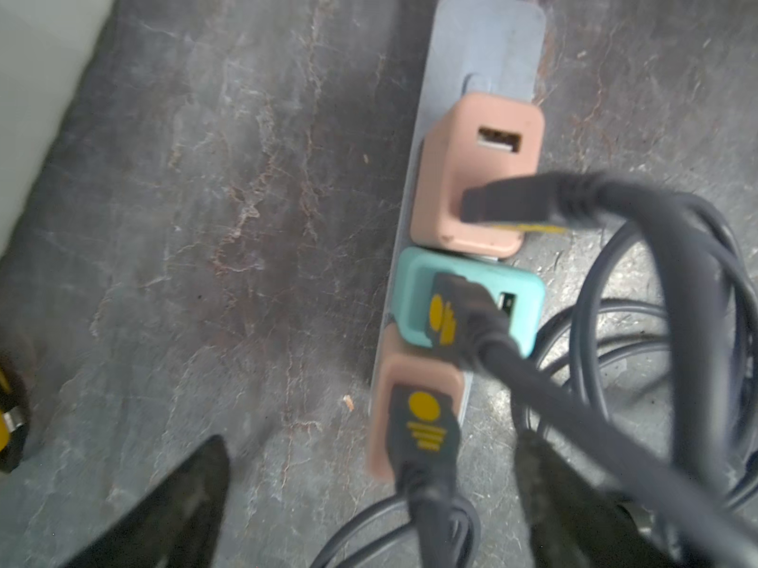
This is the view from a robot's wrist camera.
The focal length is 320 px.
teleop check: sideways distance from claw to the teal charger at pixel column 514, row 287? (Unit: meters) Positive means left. -0.042
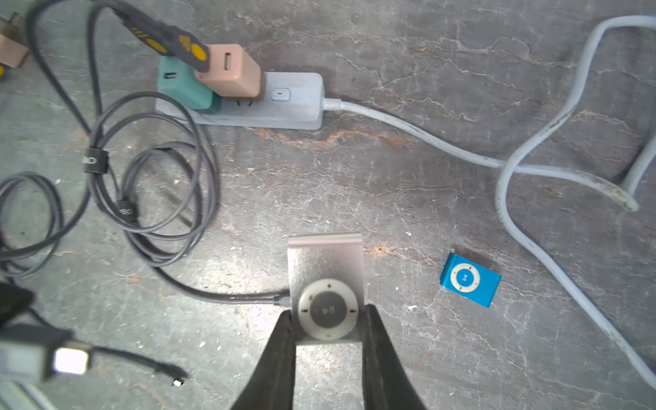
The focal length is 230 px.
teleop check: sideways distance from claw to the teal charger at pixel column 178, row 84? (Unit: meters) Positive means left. 0.119
